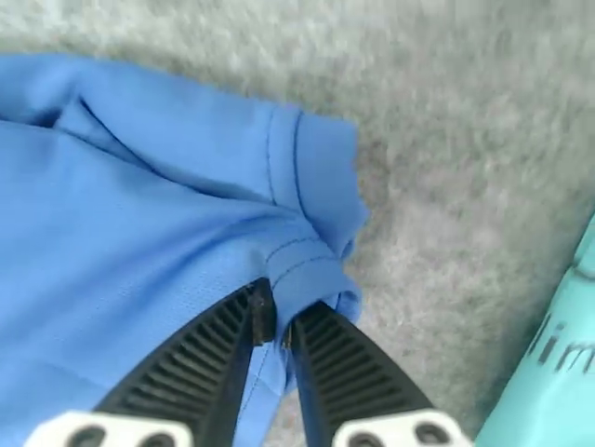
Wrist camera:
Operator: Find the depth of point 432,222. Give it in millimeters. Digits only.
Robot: 163
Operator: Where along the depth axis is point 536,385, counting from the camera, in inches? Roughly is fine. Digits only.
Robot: 7
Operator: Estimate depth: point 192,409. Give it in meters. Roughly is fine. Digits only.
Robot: 0.08
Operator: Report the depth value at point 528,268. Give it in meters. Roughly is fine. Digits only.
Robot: 0.17
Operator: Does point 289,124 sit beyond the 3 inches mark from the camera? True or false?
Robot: True
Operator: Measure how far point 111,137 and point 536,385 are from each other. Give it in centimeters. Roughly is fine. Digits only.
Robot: 18
